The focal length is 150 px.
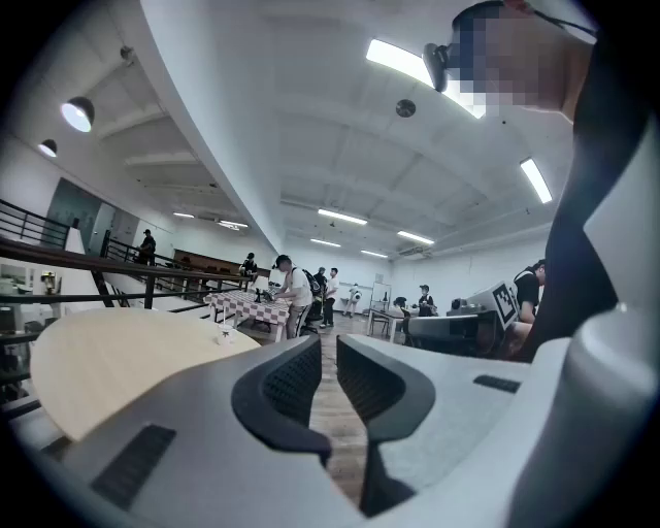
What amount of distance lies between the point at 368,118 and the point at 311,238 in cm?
481.6

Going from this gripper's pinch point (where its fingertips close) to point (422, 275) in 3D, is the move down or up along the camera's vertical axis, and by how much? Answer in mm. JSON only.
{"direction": "down", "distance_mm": 523}

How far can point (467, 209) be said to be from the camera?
3.361 m

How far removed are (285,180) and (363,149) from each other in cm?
218.4

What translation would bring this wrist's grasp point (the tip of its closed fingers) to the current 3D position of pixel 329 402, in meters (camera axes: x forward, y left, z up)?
(1.154, -0.001, -1.396)

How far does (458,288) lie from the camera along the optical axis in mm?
3943

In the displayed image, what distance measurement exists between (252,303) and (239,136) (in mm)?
2211

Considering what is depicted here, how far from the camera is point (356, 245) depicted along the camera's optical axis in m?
6.508

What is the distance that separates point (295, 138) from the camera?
2.528 m

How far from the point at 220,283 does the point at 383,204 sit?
4.289 metres

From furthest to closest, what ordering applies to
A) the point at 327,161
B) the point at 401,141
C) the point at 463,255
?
the point at 463,255, the point at 327,161, the point at 401,141

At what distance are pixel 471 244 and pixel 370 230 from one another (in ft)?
11.253

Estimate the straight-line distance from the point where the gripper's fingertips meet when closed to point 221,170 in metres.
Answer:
2.166

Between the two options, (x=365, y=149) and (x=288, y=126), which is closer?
(x=288, y=126)

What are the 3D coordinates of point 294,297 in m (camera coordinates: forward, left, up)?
(2.297, 0.518, -0.559)

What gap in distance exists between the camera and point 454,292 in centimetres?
403.5

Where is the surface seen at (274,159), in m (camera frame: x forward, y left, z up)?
(2.989, 1.186, 2.242)

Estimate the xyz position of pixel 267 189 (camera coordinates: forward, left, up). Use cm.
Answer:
(333.9, 143.1, 168.1)

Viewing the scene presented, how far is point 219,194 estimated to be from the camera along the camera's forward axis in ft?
15.200

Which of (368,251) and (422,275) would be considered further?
(368,251)

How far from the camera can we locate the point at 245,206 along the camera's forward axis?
2.428m

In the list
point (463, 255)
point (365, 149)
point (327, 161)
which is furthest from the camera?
point (463, 255)

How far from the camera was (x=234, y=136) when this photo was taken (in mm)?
1464

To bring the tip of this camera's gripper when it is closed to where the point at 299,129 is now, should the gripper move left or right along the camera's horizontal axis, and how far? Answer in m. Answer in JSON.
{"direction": "left", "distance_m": 0.537}

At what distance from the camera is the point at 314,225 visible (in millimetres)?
6126

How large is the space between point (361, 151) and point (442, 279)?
15.330ft

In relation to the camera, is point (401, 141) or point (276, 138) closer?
point (401, 141)
